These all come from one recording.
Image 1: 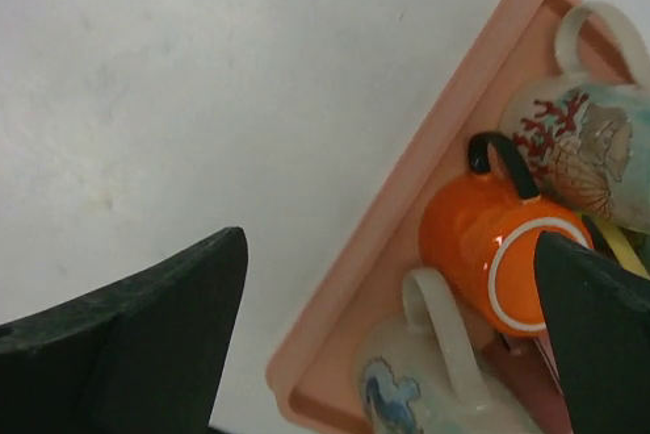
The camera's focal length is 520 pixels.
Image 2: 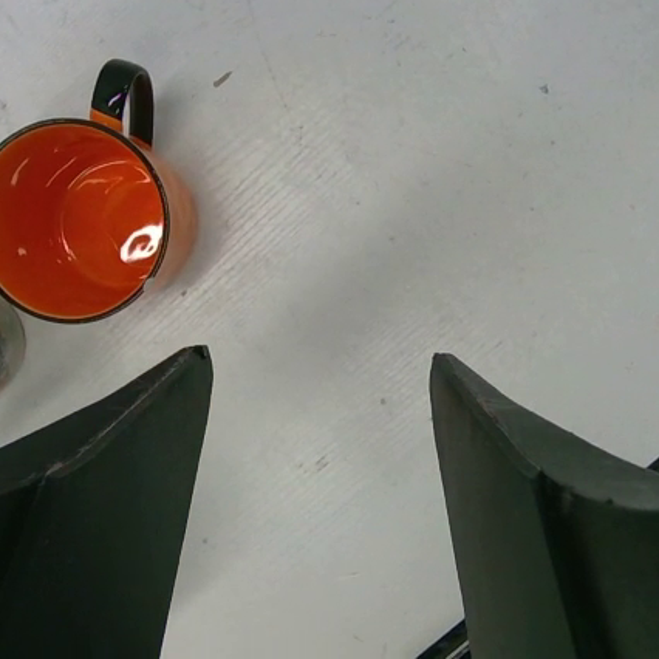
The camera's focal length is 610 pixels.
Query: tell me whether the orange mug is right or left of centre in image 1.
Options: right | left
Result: right
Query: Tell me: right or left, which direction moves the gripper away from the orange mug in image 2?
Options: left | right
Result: right
